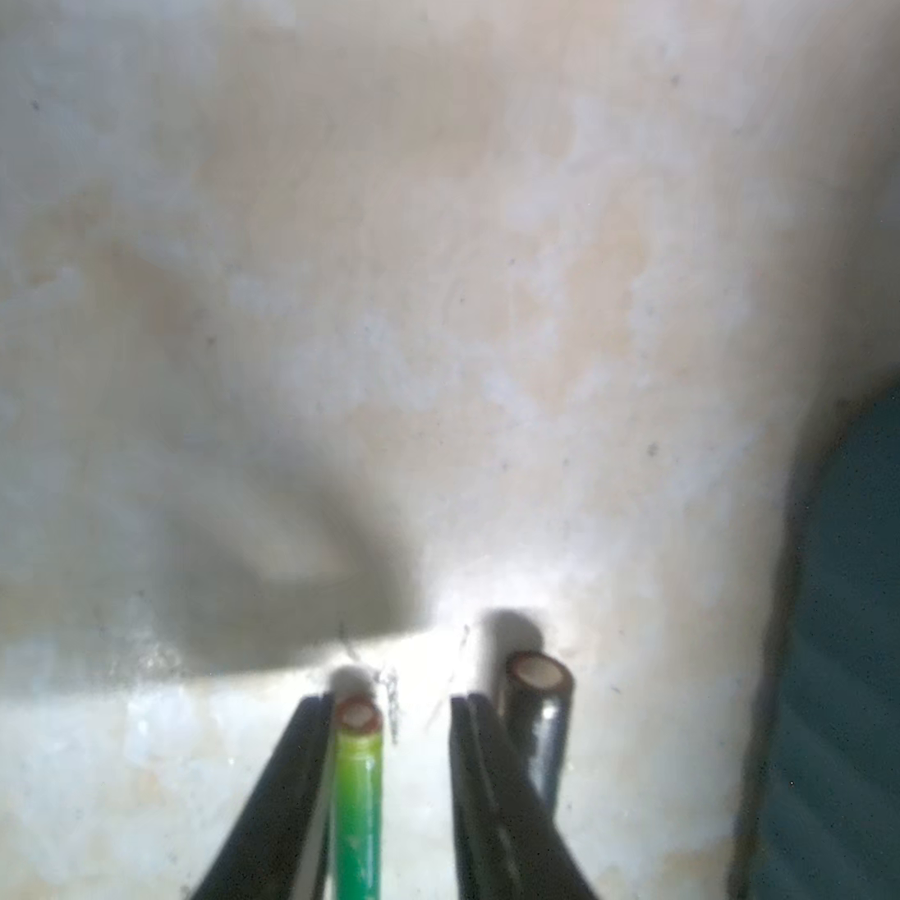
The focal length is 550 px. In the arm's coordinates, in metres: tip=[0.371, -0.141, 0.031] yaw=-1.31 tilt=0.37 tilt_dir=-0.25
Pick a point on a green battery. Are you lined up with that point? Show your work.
Green battery: at (360, 784)
Going straight down, the gripper lands at: (392, 667)
Offset right in the image ≈ -0.007 m
Offset up in the image ≈ -0.016 m
Image right, in the arm's axes = (cos(yaw), sin(yaw)) = (cos(-1.31), sin(-1.31)) = (0.258, -0.966)
Image up, in the arm's axes = (-sin(yaw), cos(yaw)) = (0.966, 0.258)
Move = offset right × image right + offset up × image up = -0.007 × (0.258, -0.966) + (-0.016) × (0.966, 0.258) = (-0.017, 0.003) m
Goal = tip + move = (0.371, -0.141) + (-0.017, 0.003) = (0.354, -0.138) m
Distance to move = √((-0.017)² + 0.003²) = 0.017 m
Lined up (within 0.02 m)? 0.017 < 0.02, so yes
